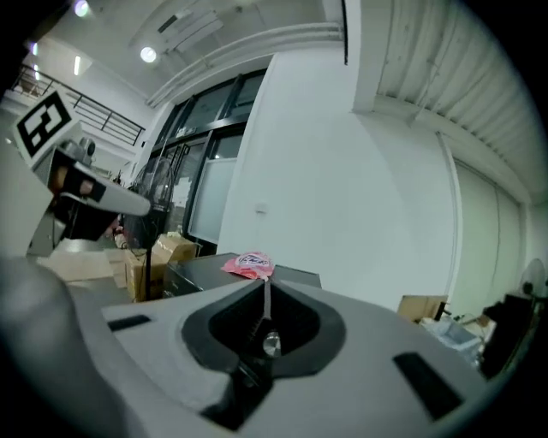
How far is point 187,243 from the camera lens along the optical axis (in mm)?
1413

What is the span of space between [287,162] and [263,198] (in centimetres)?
39.3

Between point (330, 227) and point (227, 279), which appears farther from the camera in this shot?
point (330, 227)

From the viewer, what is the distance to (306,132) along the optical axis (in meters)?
1.100

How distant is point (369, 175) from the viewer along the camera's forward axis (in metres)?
0.877

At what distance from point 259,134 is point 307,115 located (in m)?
0.561

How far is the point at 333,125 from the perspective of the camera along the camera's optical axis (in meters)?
1.021

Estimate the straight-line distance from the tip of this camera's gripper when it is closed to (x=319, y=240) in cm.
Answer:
94.0

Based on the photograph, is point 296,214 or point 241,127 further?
point 241,127

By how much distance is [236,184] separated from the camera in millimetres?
1254

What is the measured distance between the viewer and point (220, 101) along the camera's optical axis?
7.286 ft

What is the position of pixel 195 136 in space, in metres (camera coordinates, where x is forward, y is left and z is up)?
(2.057, 1.406, 1.585)

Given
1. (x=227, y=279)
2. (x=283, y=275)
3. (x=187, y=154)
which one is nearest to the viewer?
(x=227, y=279)

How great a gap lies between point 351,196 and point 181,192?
2475 mm

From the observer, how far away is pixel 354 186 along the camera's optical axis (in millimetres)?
909

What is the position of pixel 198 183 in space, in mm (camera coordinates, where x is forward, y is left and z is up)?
(1867, 1113, 554)

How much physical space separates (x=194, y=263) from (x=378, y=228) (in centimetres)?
121.5

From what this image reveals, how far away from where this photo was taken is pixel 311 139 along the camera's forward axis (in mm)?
1078

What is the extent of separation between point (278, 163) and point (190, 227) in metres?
1.610

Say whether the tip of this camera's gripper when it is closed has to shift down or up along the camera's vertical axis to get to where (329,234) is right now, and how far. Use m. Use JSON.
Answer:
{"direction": "down", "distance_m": 0.073}

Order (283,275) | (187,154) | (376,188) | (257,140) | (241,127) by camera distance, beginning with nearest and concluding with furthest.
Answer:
(283,275) < (376,188) < (257,140) < (241,127) < (187,154)

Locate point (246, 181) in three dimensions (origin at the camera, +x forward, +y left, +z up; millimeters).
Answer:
(1237, 221, 361)

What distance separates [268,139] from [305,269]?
1.288 metres

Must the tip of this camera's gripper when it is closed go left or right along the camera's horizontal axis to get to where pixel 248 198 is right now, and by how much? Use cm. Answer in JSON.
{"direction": "left", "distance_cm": 18.1}

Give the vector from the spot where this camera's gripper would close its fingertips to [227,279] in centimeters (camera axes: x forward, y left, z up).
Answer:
(34.5, 14.9, -17.8)

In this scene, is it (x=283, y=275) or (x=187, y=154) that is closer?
(x=283, y=275)

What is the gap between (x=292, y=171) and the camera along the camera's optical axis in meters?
1.097
